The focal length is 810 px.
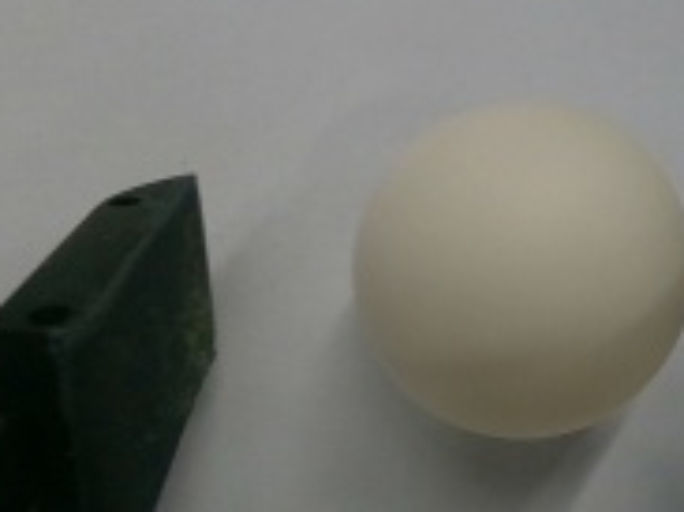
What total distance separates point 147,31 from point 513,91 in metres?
0.059

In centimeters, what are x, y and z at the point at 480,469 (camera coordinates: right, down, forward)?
(1.8, 2.8, 10.5)

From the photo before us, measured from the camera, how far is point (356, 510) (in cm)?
10.1

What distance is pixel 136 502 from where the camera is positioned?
7.7cm

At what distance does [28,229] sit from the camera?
11.3 cm

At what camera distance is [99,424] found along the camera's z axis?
0.069 meters

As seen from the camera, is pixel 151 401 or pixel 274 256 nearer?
pixel 151 401

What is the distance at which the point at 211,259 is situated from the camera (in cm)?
11.4

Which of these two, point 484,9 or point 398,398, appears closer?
point 398,398

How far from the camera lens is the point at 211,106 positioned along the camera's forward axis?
12.5 cm

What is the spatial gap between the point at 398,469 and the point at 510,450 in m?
0.016

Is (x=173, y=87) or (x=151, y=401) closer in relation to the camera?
(x=151, y=401)

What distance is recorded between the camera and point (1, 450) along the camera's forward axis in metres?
0.067

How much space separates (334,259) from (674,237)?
0.050 metres

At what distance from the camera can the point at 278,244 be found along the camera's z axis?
0.116 meters

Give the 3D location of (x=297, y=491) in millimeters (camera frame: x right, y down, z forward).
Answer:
(-5, 30, 101)

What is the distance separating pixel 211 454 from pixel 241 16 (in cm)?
7.0

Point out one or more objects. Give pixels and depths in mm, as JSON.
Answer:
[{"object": "cream-white ball", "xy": [525, 267], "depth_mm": 80}]
